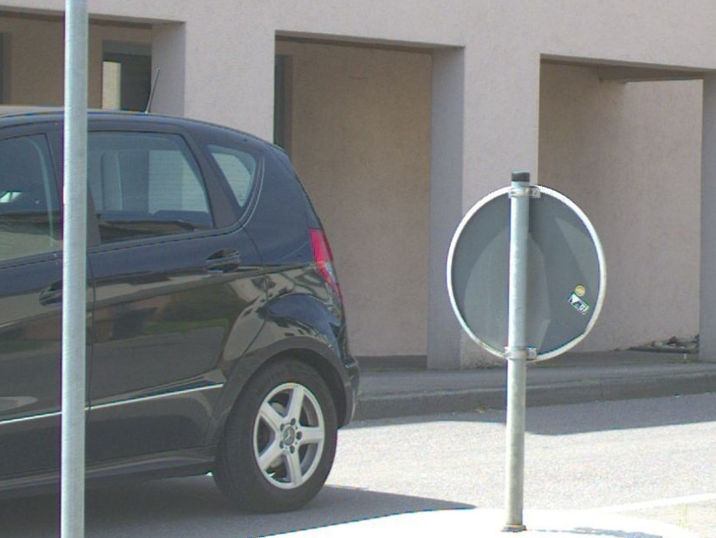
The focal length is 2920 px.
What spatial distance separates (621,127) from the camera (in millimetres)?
23918

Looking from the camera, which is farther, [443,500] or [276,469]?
[443,500]

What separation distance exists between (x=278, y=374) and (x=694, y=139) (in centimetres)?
1362

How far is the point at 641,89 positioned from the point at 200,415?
13636 mm

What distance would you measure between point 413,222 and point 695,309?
3469 mm

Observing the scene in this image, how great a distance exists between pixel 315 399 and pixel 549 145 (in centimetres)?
935

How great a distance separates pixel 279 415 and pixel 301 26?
792 cm

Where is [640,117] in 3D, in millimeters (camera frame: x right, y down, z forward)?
(2340, -1246, 24104)

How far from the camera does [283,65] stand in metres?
18.8

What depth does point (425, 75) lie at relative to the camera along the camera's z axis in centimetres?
2226

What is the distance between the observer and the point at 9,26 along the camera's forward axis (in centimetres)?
1948

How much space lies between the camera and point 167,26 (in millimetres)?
18416

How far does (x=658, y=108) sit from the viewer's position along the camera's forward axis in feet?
79.6

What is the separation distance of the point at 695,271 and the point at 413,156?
3.54m

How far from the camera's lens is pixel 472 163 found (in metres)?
20.4

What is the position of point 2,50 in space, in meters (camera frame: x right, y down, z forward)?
(-2.57, -1.56, 21.12)

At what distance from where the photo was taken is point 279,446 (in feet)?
37.4

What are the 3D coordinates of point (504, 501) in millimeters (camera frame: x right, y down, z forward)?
(610, 961, 12166)

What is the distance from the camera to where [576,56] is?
2090 centimetres
